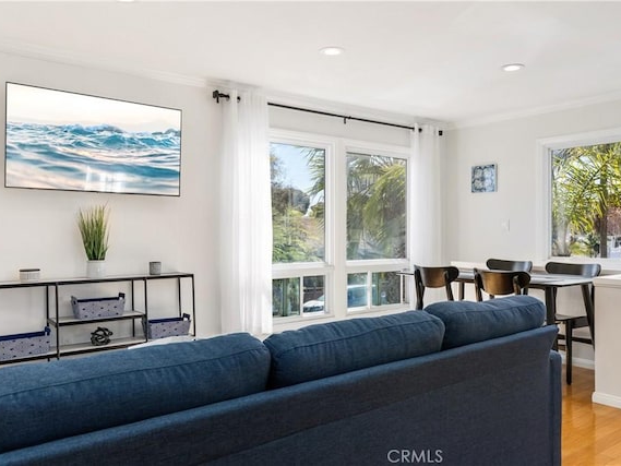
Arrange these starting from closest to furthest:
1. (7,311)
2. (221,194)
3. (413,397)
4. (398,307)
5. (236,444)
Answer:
(236,444)
(413,397)
(7,311)
(221,194)
(398,307)

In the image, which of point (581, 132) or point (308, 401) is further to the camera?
point (581, 132)

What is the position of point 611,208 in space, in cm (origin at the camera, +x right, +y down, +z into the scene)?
(275, -22, 479)

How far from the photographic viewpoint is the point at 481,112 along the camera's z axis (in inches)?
220

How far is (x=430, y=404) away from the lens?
170cm

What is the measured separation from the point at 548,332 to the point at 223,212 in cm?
290

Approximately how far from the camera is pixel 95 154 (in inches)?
149

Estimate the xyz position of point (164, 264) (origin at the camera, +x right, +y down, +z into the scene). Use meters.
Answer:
(-1.16, 0.25, 4.21)

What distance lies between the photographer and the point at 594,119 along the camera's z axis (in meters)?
4.87

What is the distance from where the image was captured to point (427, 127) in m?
5.87

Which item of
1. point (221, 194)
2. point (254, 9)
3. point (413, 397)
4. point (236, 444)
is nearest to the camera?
point (236, 444)

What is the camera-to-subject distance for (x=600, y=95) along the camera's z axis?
4.77 m

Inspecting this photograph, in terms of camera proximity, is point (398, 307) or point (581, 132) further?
point (398, 307)

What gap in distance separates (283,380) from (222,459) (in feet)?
0.87

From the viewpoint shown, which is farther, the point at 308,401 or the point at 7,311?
the point at 7,311

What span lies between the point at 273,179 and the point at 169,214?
43.7 inches

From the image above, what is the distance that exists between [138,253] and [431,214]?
3.22 meters

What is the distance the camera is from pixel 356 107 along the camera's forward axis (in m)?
5.38

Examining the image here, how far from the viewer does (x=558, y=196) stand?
17.1 feet

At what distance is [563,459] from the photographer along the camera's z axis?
8.65ft

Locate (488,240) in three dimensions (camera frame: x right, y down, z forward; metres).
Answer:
(1.95, 0.08, 5.75)

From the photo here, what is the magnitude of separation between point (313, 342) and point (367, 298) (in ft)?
13.6

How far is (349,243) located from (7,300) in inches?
123
